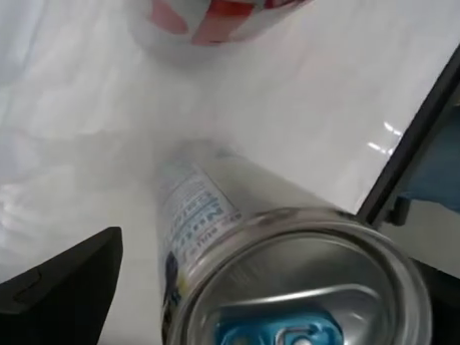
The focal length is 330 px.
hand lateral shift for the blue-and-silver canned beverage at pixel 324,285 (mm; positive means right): 17
